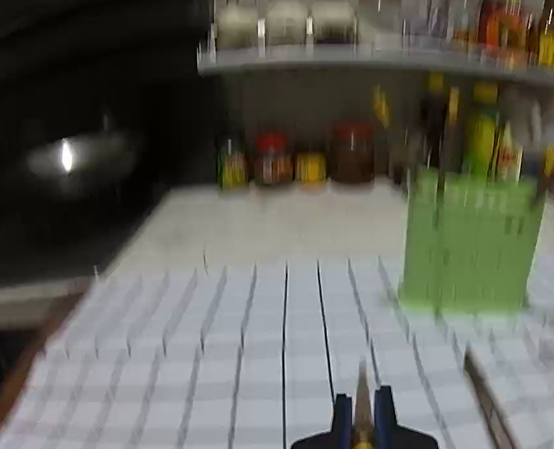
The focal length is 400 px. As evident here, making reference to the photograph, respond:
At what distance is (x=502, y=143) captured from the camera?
0.773 metres

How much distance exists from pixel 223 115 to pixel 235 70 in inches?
4.18

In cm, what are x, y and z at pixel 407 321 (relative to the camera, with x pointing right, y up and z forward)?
(13.0, -9.6, 37.6)

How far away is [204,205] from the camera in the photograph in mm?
809

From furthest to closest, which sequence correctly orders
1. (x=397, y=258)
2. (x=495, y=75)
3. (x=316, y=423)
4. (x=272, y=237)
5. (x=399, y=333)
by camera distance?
(x=495, y=75), (x=272, y=237), (x=397, y=258), (x=399, y=333), (x=316, y=423)

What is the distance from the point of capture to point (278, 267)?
1.692 feet

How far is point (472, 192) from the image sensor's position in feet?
1.322

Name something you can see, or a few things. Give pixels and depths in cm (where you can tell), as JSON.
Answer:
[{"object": "gold cap", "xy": [361, 447]}, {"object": "pan", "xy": [79, 155], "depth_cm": 83.1}, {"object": "checked cloth", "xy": [203, 364], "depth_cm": 34.0}, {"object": "green holder", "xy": [468, 247], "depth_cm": 35.8}]

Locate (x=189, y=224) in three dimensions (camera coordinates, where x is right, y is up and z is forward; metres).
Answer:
(-0.158, 0.005, 0.713)

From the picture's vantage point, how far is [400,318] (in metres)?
0.383

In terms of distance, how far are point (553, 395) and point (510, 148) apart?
0.662 m

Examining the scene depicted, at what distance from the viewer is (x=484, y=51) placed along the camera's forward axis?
2.281 feet

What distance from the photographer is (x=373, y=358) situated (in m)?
0.329

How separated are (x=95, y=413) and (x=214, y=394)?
110 mm

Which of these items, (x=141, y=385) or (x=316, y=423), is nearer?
(x=316, y=423)

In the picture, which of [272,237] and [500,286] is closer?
[500,286]

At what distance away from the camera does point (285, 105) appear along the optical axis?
0.856m

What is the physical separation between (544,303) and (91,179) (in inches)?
27.74
